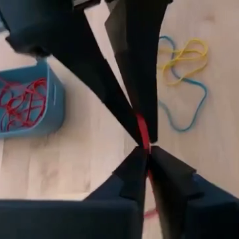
[request] How far to the left or right of where the gripper is pointing is the dark teal basket at (4,99)?
[reply] left by 0.209 m
[request] By how much should the gripper move forward to bring its tips level with the dark teal basket at (4,99)?
[reply] 0.234 m
